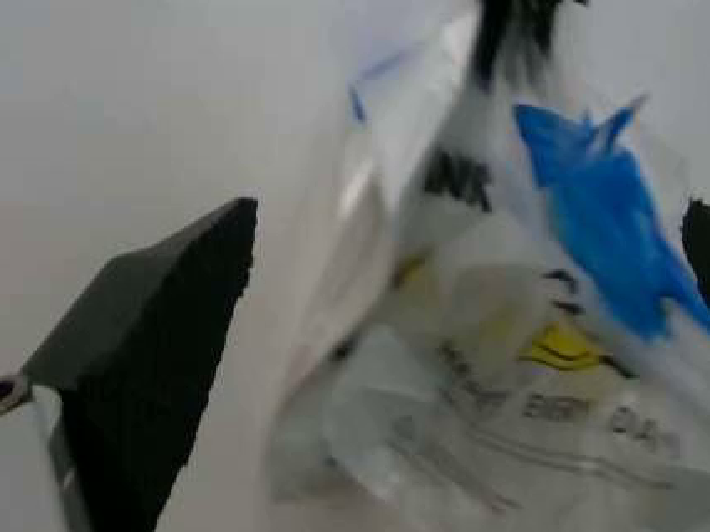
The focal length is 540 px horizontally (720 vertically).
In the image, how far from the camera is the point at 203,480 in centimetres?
54.5

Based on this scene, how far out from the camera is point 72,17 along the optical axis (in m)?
0.389

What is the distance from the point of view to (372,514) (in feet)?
1.976

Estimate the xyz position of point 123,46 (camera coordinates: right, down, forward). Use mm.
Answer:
(-163, -118, 401)

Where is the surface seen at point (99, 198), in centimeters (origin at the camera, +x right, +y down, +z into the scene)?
(-19.1, -3.9, 43.6)

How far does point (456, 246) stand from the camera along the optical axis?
0.486 metres

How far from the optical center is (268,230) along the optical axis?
1.534ft

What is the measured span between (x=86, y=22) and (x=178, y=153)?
0.090 meters

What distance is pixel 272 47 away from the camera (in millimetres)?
418

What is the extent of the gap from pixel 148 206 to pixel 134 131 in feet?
0.151

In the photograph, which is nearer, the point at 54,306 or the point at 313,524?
the point at 54,306

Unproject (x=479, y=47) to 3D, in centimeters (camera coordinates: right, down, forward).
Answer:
(10.3, -13.4, 42.8)

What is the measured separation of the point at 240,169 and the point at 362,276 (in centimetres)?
12.3

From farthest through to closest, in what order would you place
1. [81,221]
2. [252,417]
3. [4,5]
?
[252,417] → [81,221] → [4,5]

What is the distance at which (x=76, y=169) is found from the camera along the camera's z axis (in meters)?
0.426

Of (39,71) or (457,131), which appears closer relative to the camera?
(39,71)

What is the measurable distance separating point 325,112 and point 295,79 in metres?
0.031

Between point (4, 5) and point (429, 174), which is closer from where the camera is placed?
point (4, 5)

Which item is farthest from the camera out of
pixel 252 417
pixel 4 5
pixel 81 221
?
pixel 252 417

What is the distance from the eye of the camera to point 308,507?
1.908ft

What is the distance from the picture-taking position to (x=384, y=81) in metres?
0.405

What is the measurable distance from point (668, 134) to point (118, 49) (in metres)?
0.499

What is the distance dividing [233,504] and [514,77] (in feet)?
1.330
